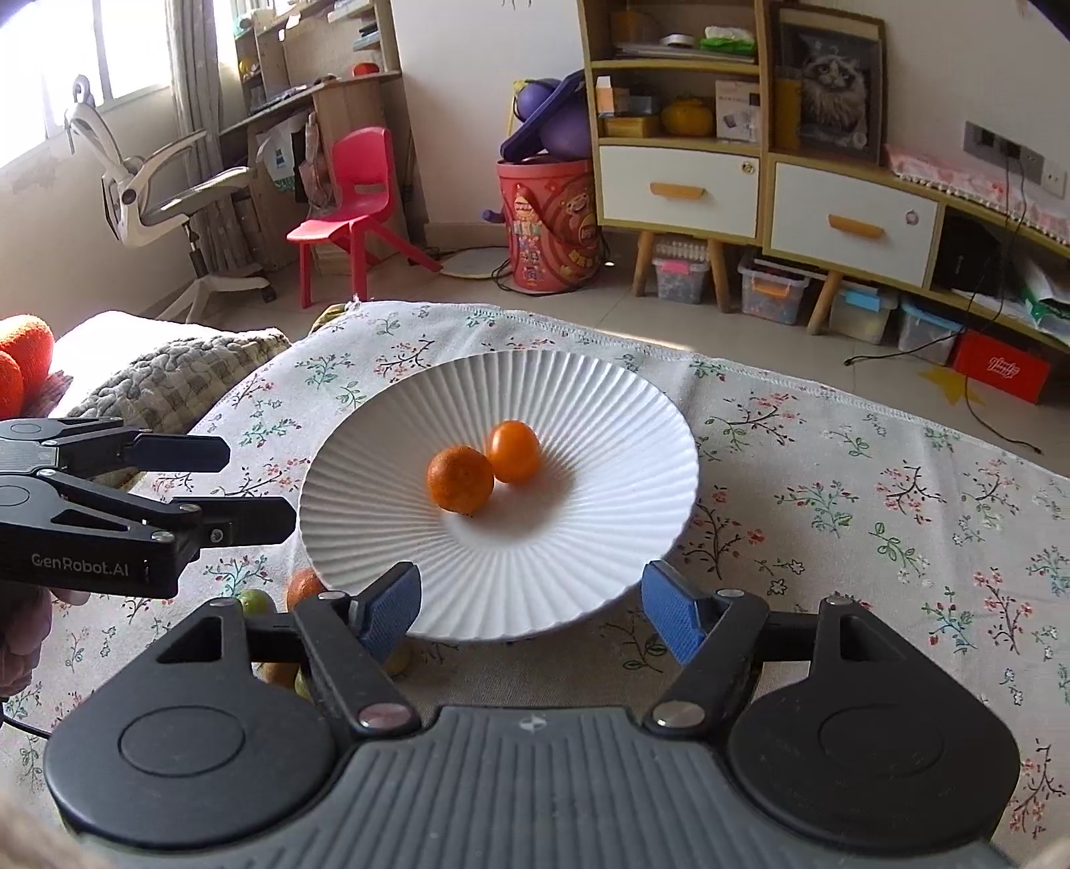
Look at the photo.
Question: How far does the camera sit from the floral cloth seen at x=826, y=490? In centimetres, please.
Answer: 26.7 cm.

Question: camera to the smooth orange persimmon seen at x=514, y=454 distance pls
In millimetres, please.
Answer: Somewhere near 275 mm.

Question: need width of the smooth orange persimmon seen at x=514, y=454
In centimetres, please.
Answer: I'd estimate 2.9 cm.

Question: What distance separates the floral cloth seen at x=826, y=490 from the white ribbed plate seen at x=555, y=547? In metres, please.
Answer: roughly 0.174 m

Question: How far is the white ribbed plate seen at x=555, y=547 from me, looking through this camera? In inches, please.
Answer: Around 9.5 in.

